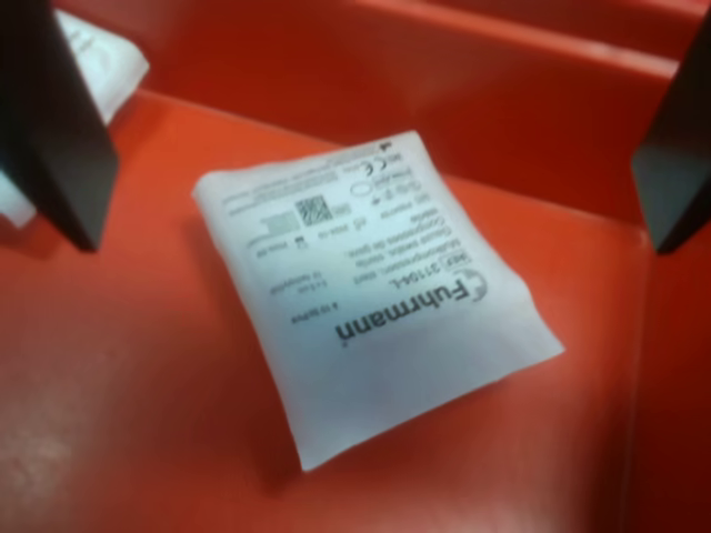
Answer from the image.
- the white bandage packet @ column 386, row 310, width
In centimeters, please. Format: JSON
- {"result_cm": 6.5}
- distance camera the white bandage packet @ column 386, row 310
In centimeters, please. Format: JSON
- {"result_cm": 17.0}
